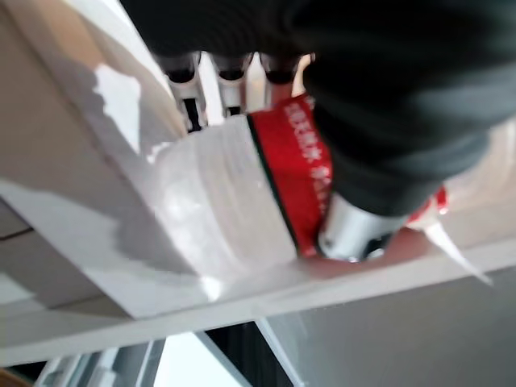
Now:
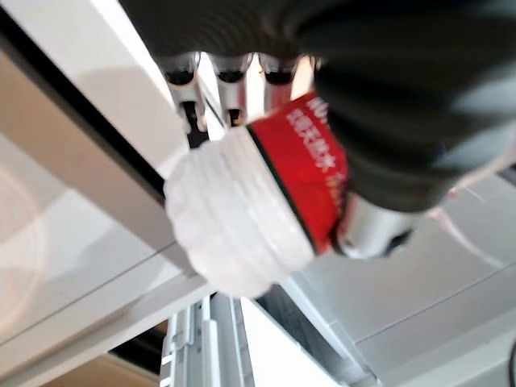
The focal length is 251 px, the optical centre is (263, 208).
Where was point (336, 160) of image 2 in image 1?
moved
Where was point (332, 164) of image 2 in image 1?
moved
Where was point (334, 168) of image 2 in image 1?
moved
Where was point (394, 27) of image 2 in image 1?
on the gripper
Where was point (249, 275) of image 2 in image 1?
moved
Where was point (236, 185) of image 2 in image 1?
moved
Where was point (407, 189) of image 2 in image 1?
on the gripper
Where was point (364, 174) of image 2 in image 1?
on the gripper
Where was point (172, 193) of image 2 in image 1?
moved
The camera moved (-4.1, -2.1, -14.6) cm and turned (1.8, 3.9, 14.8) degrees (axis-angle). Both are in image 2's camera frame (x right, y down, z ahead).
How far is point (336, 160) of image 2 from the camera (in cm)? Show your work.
Match in image 1: it moved, so can't triangulate
Estimated depth ~ 8.8 cm
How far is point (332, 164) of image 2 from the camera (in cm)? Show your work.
Match in image 1: it moved, so can't triangulate
Estimated depth ~ 8.8 cm
